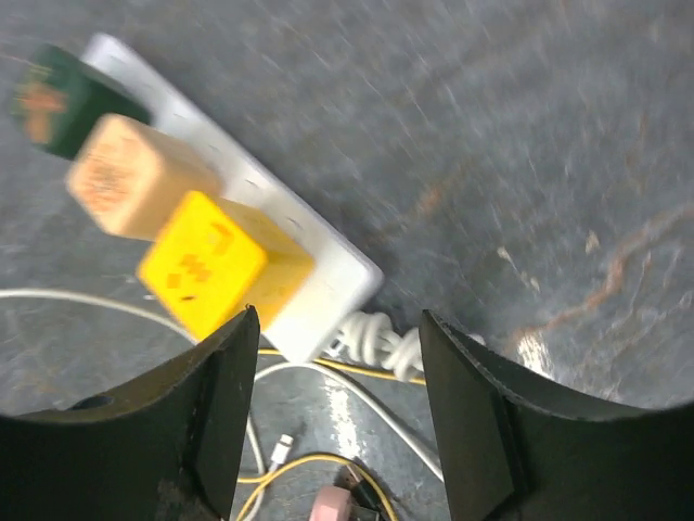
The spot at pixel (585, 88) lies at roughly 25 cm from the camera.
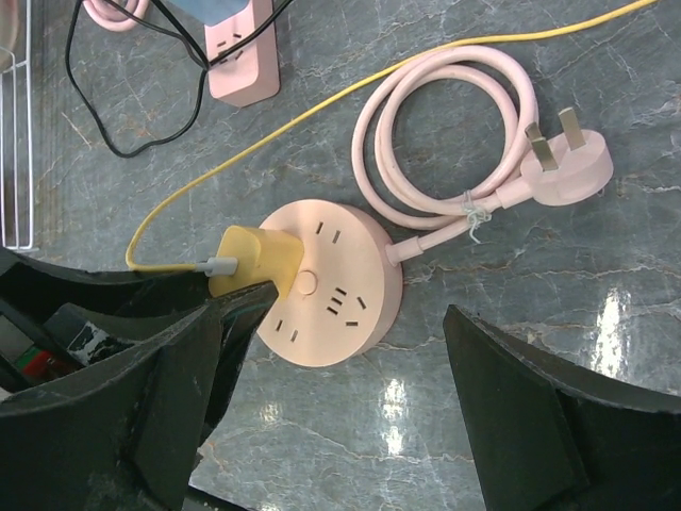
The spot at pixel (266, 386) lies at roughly 30 cm from the camera.
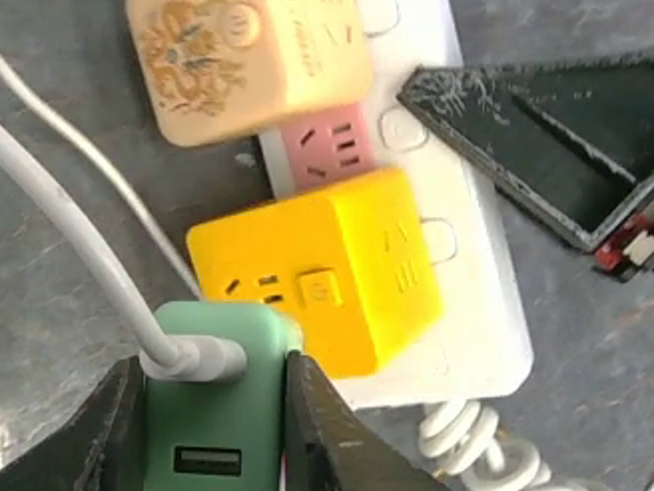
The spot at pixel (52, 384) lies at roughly 26 cm from the camera.
